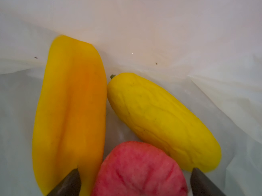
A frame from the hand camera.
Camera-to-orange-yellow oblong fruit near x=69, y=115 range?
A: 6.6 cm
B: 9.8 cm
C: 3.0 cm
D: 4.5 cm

B

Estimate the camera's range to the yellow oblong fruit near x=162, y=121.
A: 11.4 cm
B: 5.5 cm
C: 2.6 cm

A

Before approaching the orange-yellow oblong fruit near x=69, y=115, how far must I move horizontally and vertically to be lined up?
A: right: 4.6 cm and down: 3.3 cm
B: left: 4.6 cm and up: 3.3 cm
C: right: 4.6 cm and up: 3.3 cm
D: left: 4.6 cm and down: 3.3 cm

B

